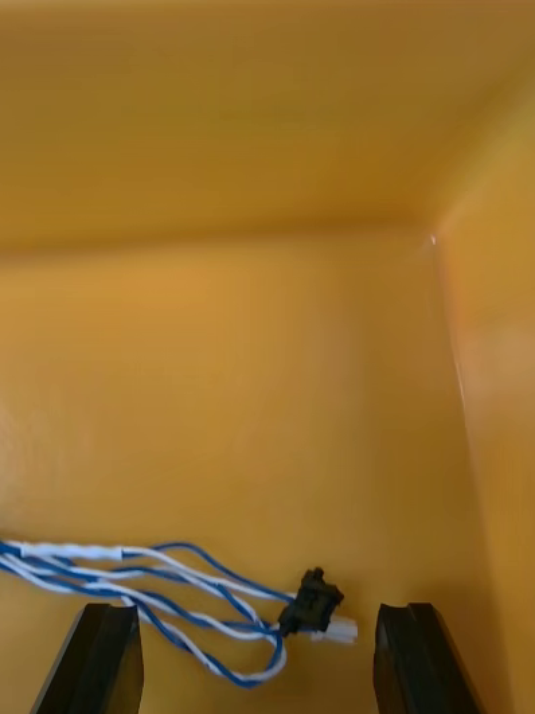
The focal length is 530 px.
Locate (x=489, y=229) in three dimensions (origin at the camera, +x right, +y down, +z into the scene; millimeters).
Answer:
(47, -27, 113)

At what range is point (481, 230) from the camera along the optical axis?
0.380 ft

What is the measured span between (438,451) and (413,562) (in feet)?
0.09

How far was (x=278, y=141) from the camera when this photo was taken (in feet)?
0.32

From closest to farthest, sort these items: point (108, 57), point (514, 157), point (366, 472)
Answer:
point (108, 57) < point (514, 157) < point (366, 472)

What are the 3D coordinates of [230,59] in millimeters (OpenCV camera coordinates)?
(-5, -44, 78)

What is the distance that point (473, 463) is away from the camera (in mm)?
125

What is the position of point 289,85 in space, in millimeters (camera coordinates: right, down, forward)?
(4, -43, 84)

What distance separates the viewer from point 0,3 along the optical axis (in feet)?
0.22

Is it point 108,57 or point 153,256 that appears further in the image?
point 153,256

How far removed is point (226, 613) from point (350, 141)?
10.0 cm

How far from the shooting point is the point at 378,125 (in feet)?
0.32

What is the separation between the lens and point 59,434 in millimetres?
119

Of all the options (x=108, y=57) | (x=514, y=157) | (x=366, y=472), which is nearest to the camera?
(x=108, y=57)

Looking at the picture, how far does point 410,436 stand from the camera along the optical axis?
0.410 feet

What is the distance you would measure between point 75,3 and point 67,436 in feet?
0.28

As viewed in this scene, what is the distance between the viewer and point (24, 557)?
0.11 m

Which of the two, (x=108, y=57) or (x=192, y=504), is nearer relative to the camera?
(x=108, y=57)

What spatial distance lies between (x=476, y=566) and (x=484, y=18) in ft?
0.35

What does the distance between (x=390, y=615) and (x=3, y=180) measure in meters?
0.11

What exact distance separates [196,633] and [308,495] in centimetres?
3.8

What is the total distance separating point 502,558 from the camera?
11.8 centimetres
